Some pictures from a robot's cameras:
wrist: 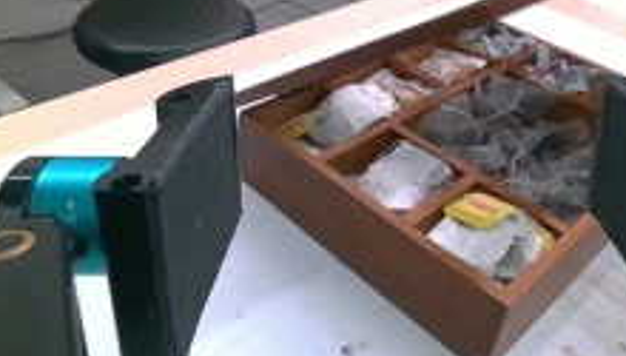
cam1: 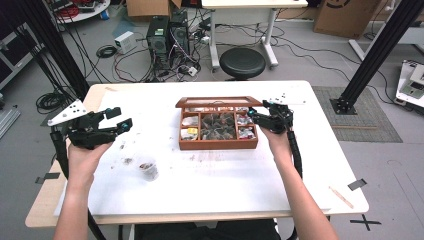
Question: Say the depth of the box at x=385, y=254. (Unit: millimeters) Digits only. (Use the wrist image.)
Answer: 317

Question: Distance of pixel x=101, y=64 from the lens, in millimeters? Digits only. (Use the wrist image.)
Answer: 1027

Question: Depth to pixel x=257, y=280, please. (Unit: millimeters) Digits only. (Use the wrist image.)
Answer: 340

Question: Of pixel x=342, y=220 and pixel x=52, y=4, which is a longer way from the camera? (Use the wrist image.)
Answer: pixel x=52, y=4

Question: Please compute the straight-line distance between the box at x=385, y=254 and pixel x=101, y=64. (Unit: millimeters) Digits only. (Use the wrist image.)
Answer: 838

